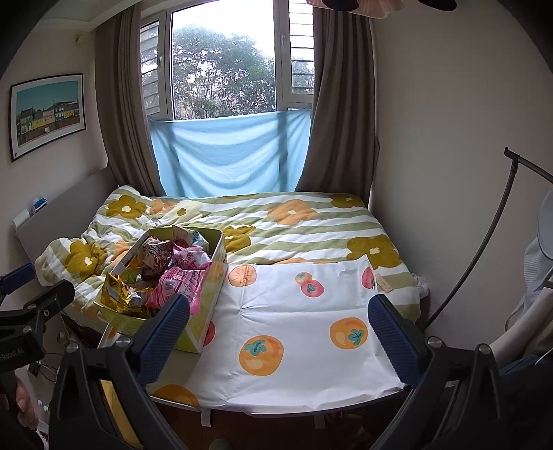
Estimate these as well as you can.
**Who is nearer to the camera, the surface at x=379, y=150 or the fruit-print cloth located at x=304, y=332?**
the fruit-print cloth located at x=304, y=332

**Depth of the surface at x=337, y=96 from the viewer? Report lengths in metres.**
1.238 m

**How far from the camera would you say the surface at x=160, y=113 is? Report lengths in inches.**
53.9 in

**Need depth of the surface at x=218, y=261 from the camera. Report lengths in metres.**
0.500 m

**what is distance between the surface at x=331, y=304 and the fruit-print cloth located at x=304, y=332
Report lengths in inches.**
4.1 in

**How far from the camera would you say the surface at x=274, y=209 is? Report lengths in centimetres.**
129.1 cm

